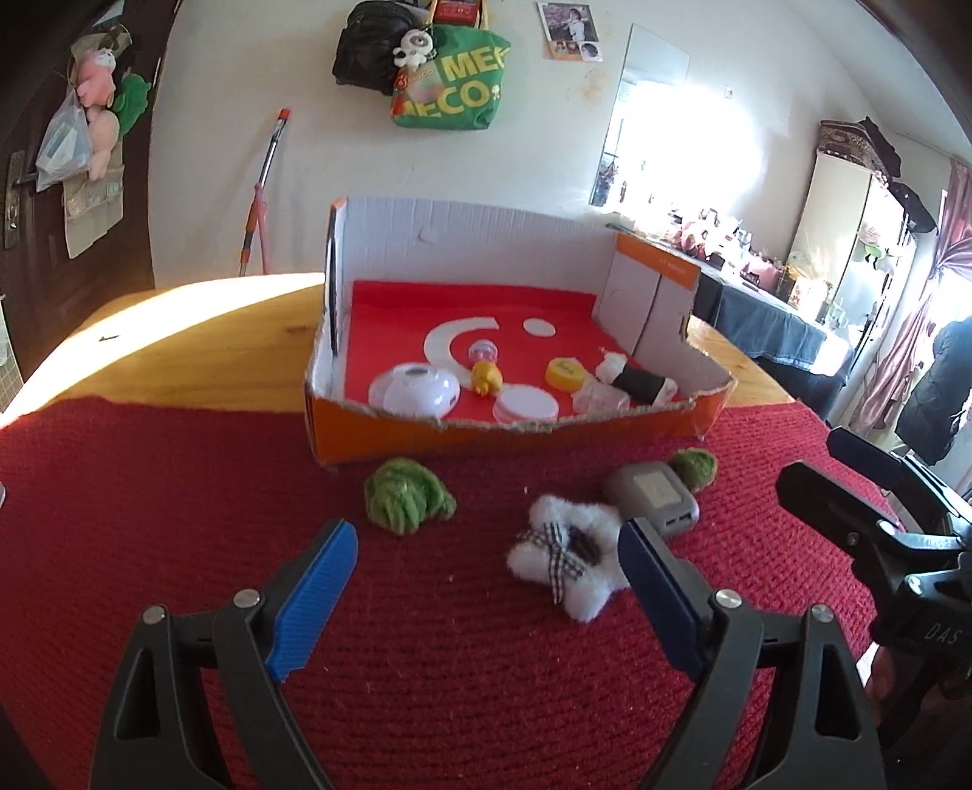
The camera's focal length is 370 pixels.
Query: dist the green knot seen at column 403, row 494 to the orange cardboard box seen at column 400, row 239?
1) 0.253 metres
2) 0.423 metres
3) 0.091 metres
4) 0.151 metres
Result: 1
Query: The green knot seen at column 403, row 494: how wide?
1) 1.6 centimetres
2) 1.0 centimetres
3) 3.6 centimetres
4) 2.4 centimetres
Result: 3
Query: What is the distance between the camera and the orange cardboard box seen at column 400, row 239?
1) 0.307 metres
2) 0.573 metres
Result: 1
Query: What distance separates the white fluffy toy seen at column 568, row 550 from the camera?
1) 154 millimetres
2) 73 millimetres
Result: 1
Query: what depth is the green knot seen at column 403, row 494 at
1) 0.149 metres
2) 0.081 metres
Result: 1
